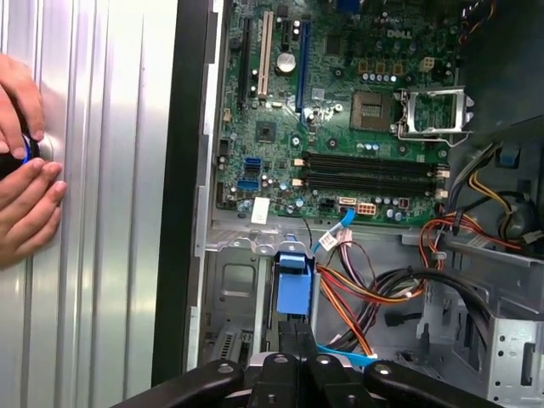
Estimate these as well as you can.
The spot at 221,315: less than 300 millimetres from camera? Nope.
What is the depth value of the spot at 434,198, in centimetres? I'd estimate 35.6 centimetres.
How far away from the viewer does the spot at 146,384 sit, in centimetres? 38.7 centimetres.
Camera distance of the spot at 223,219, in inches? It's about 14.4 inches away.
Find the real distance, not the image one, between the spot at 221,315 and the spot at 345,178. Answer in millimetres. Best guess: 203 millimetres.
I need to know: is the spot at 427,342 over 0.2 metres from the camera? Yep.
